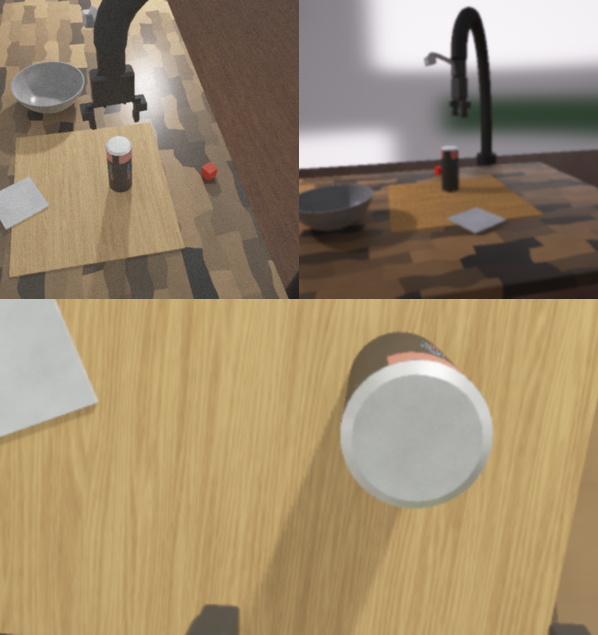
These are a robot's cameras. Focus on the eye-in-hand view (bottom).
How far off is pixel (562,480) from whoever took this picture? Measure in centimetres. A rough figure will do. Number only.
37
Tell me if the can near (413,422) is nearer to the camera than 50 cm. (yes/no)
Yes
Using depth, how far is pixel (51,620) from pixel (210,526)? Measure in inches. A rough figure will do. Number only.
4
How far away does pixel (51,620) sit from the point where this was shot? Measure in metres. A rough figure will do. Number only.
0.42
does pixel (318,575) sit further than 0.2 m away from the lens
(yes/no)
Yes
